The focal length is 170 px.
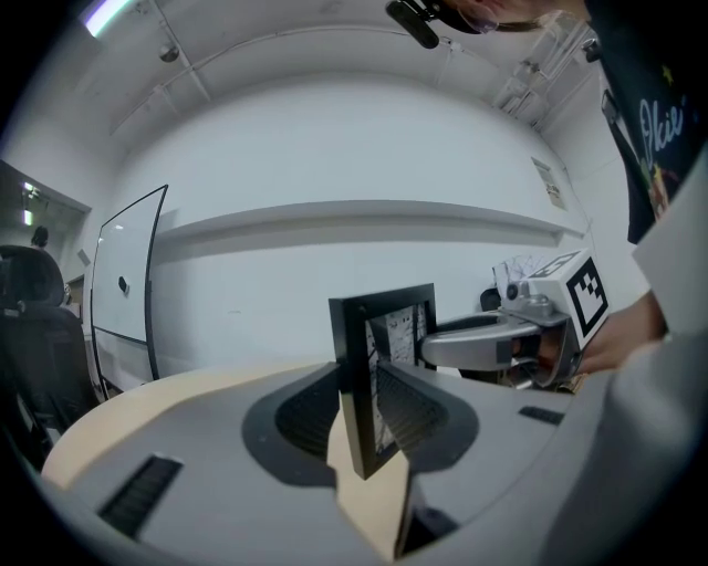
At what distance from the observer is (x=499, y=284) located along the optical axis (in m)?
0.76

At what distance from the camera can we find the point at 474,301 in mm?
877

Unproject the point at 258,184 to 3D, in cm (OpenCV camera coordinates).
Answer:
(-50.0, -51.6, 73.2)

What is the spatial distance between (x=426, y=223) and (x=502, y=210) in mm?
572

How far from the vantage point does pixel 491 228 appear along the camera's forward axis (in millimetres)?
938

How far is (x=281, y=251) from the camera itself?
84.8 centimetres

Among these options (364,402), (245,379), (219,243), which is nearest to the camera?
(364,402)

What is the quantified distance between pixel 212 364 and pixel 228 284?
502mm

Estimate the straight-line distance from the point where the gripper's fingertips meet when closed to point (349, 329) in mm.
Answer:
23

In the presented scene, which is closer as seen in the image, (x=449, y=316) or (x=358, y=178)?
(x=358, y=178)

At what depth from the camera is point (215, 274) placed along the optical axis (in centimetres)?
81.8

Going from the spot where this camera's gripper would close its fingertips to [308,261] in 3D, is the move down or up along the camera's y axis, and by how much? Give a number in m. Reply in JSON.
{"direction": "up", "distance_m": 0.161}

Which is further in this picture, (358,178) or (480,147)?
(480,147)

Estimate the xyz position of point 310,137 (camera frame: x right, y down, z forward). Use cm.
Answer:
(-25.5, -85.3, 78.5)

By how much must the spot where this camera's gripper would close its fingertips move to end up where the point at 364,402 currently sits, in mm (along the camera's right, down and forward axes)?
(0, 36, -2)

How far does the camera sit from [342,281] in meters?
0.85

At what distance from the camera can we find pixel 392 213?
888mm

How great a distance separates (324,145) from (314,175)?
0.771 feet

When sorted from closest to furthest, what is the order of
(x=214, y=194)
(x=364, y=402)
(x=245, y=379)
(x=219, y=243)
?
(x=364, y=402) → (x=245, y=379) → (x=214, y=194) → (x=219, y=243)

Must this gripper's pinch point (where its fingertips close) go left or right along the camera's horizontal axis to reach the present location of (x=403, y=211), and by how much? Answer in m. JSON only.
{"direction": "right", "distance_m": 0.268}

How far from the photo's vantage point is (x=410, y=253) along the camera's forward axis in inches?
34.74

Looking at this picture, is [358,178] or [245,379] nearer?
[245,379]

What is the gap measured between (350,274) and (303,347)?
17.62 inches

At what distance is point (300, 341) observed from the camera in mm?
807

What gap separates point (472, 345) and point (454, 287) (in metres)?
0.92

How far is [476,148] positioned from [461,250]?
2.865ft

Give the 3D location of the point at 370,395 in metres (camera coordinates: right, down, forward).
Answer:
(0.012, 0.084, 0.110)
